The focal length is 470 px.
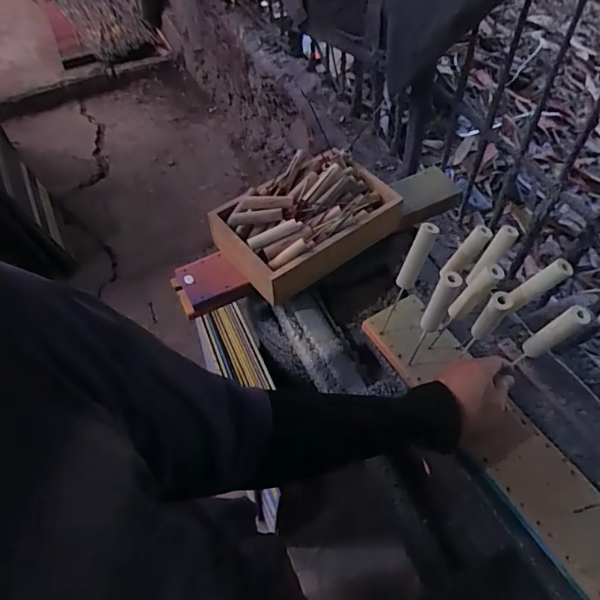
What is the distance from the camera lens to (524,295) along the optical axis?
50.1 centimetres

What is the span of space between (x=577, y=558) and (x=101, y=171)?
2411 millimetres

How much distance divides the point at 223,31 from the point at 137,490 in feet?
8.148

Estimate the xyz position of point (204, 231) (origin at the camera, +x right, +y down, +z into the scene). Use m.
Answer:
(-0.428, -0.305, 2.102)

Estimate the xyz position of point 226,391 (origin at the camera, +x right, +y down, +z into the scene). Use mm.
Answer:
(-65, 81, 417)

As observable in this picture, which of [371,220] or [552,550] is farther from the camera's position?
[371,220]

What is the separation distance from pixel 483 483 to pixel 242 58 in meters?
2.242

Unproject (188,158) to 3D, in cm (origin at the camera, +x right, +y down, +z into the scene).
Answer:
(-56.0, -71.1, 235.7)

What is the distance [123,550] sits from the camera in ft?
0.765

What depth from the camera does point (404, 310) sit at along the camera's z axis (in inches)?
25.12

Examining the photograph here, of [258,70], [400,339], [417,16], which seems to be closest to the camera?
[400,339]

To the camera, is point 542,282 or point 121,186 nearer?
point 542,282

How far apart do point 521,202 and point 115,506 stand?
2.040m

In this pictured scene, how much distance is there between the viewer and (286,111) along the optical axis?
6.375 feet

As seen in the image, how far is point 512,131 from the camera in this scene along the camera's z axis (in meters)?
2.387

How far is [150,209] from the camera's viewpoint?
2.178 meters

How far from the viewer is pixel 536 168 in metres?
2.062

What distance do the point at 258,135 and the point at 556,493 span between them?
201.9 centimetres

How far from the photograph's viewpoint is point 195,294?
2.546 ft

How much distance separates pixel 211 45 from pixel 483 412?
254.6cm

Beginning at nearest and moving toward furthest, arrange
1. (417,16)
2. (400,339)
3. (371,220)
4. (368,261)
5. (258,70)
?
(400,339), (371,220), (368,261), (417,16), (258,70)

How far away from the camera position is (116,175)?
7.462 ft

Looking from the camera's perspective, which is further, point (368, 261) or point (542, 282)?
point (368, 261)
